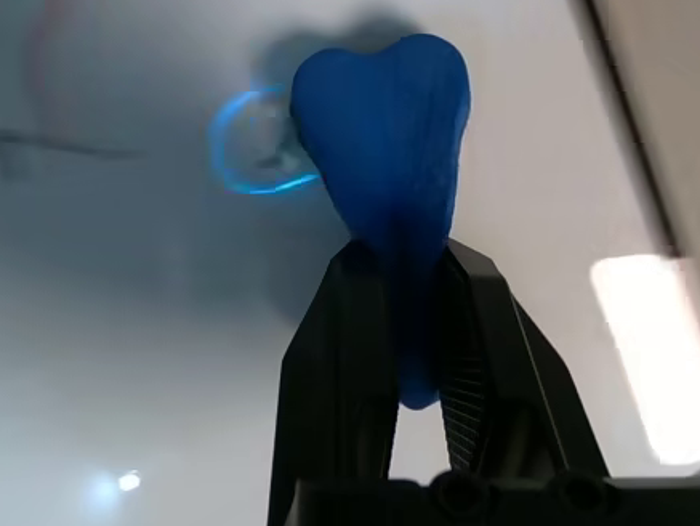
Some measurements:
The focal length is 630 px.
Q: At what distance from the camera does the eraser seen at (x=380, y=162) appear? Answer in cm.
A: 13.0 centimetres, roughly.
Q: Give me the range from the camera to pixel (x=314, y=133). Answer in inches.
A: That's 5.0 inches.
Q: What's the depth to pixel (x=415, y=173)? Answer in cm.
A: The camera is 13.1 centimetres from pixel (x=415, y=173).
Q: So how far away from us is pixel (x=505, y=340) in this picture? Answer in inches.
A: The depth is 4.1 inches.
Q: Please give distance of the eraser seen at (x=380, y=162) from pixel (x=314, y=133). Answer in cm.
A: It comes to 1.5 centimetres.
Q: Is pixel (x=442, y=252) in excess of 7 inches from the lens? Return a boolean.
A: false
